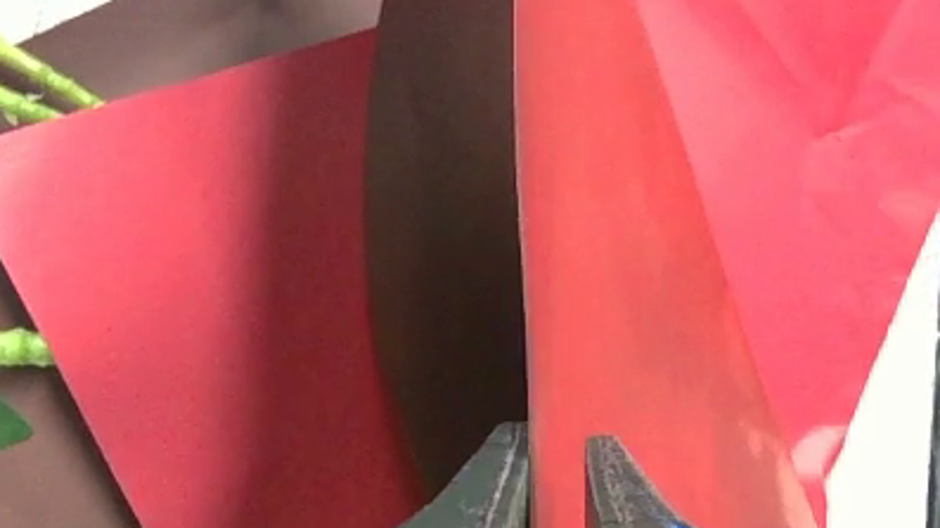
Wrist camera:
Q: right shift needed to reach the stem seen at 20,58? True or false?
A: False.
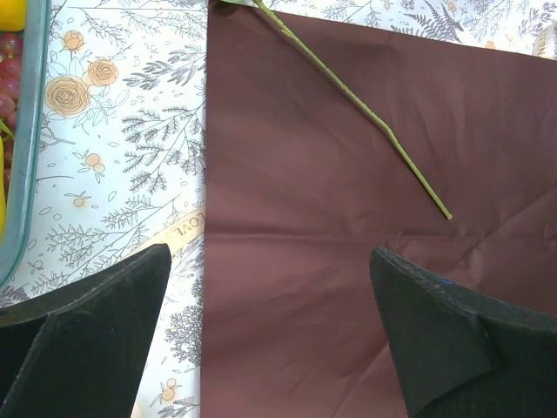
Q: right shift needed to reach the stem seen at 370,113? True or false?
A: True.
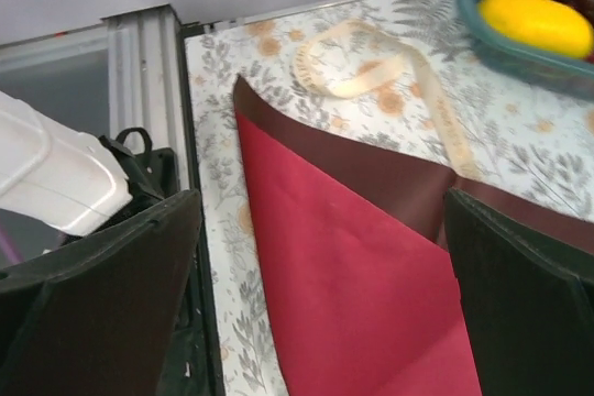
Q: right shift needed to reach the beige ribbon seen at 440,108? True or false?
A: True.
